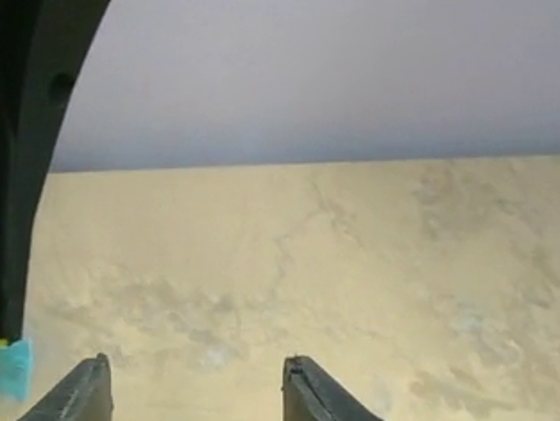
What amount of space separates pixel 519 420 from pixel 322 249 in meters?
0.209

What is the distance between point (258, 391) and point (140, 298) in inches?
4.83

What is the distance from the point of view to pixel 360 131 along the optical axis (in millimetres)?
807

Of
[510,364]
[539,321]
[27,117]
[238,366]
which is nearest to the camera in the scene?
[27,117]

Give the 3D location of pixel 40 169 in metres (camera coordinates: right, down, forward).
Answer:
(-0.067, -0.011, 0.210)

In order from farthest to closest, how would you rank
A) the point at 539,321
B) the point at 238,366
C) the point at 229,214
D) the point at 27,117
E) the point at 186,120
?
the point at 186,120, the point at 229,214, the point at 539,321, the point at 238,366, the point at 27,117

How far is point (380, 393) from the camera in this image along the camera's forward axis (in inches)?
22.17

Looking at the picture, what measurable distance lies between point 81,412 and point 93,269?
0.531 meters

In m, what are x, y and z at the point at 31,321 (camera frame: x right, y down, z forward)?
(-0.187, 0.083, 0.567)

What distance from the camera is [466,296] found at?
2.159 ft

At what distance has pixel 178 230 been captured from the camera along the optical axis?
671mm

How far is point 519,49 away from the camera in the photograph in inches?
31.32

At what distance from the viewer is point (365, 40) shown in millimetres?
745

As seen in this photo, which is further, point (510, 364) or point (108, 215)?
point (108, 215)

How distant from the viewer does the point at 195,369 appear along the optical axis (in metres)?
0.555

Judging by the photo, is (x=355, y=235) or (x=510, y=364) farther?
(x=355, y=235)

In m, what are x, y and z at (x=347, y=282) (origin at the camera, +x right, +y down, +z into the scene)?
(0.054, 0.059, 0.650)

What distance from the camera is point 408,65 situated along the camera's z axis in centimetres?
77.3

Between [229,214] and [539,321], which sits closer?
[539,321]

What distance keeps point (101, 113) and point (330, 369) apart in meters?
0.326

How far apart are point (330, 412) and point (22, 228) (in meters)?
0.133

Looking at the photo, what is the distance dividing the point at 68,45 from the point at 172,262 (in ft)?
1.454

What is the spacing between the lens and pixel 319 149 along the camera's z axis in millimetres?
809
